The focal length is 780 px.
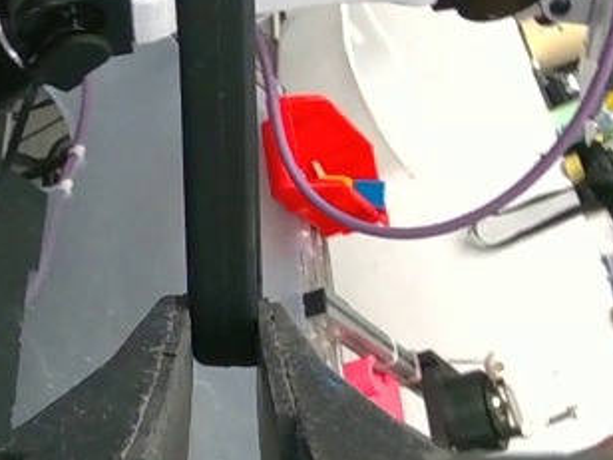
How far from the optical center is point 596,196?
239.1cm

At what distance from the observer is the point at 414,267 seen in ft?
8.130

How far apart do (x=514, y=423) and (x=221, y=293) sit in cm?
96.0

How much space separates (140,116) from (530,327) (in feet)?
5.910

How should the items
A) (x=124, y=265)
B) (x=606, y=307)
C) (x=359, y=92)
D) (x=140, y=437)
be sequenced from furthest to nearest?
(x=606, y=307), (x=359, y=92), (x=124, y=265), (x=140, y=437)

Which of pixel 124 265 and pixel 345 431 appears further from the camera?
pixel 124 265

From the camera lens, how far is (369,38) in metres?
1.412

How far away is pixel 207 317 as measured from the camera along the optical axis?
0.129m

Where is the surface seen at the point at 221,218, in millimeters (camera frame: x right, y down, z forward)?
(-14, -2, 127)

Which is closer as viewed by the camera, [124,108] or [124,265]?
[124,265]

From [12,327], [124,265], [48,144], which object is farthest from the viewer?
[124,265]

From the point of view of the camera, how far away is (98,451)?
0.075 metres

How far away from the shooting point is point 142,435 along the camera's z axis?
0.080 metres

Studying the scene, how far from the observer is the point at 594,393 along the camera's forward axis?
102.0 cm

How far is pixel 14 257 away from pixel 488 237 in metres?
2.090

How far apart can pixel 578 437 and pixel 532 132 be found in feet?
5.147

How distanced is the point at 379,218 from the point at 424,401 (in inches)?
10.37

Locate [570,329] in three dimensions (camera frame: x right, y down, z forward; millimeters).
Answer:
(719, 272, 2217)

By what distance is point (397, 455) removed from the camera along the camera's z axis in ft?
0.253

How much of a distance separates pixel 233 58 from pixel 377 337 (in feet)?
2.751

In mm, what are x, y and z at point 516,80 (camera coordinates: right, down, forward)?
(668, -480, 2564)

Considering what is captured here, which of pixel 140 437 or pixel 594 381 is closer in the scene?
pixel 140 437

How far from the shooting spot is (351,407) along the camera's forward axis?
92 millimetres
